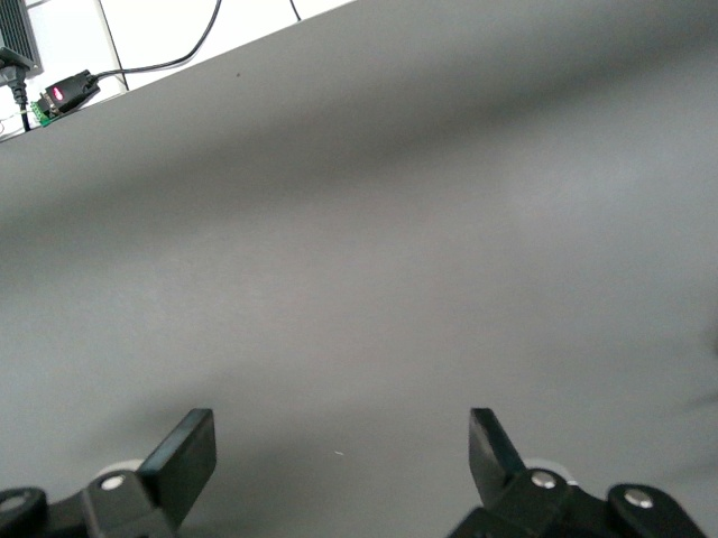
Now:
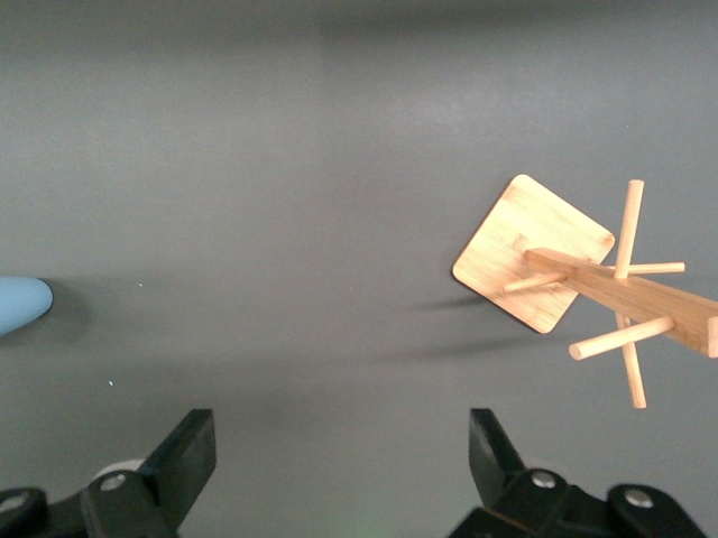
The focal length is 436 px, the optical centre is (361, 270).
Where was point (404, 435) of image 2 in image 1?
out of view
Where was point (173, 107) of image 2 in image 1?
[336, 239]
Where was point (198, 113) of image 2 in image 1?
[365, 240]
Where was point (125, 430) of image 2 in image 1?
out of view
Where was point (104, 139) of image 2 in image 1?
[266, 292]
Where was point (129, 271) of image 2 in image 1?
[319, 437]
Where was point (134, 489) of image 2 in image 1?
on the gripper
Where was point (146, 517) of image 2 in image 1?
on the gripper
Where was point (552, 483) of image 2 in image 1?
on the gripper
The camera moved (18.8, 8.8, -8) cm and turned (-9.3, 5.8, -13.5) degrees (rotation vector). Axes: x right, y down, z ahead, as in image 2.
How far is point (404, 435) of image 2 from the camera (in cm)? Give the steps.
In image 1: out of view, so can't triangulate
Estimated depth: about 62.1 cm
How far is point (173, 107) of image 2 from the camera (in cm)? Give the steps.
In image 1: (336, 239)
Lens distortion: small
With the camera's turn undone = (336, 239) rotated by (9.3, -5.8, 13.5) degrees = (307, 156)
Shift in x = 307 - 173 = 134 px
Pixels from centre = 307 - 361 = -54 px
Depth = (focal length * move right - pixels from centre * move ahead) / shift = (436 * 18.8 - (-54) * (-8)) / 134 = (8196.8 - 432) / 134 = 7764.8 / 134 = 57.9 cm
